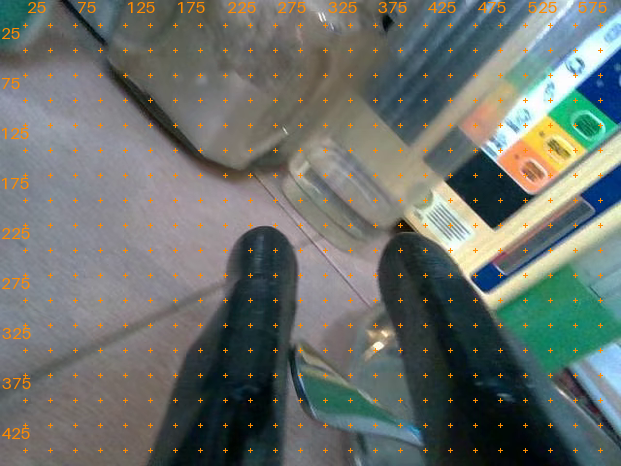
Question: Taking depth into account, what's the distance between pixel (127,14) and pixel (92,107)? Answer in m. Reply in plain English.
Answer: Between pixel (127,14) and pixel (92,107), the distance is 0.055 m.

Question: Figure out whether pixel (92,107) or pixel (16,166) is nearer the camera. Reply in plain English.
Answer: Between pixel (16,166) and pixel (92,107), the one closer to the camera is pixel (16,166).

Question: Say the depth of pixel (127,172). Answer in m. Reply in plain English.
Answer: The depth at pixel (127,172) is 0.184 m.

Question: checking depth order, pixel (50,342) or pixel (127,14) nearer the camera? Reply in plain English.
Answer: In the comparison between pixel (50,342) and pixel (127,14), the closer to the camera is pixel (50,342).

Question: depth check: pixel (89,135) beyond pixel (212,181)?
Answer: no

